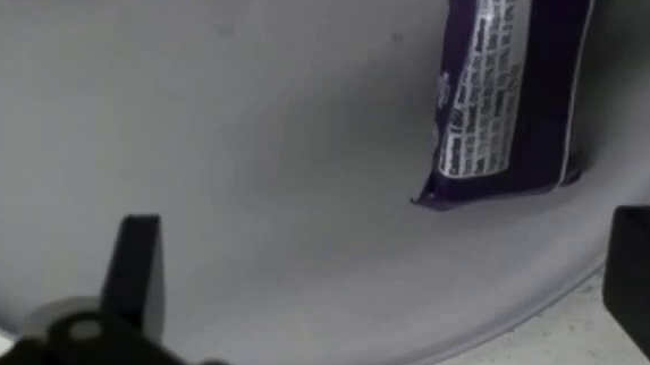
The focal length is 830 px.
farther item, point (273, 96) vs the bar at (523, 1) = point (273, 96)
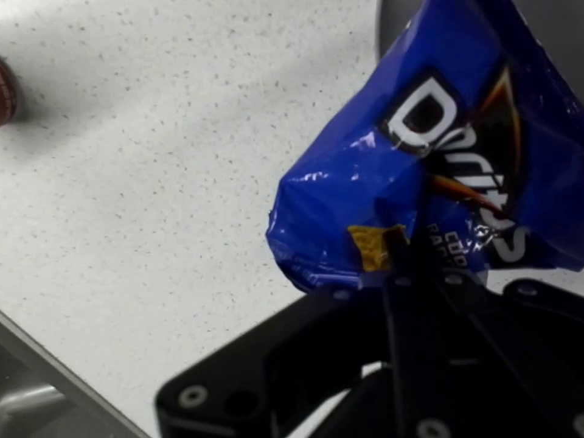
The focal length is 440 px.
farther item, point (132, 307) vs point (342, 173) = point (132, 307)
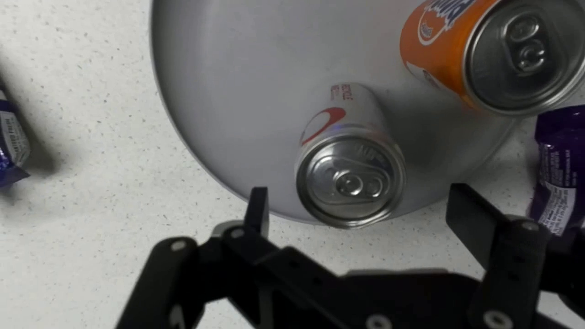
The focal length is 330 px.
farther item, the can at (350, 177) vs point (494, 186) = point (494, 186)
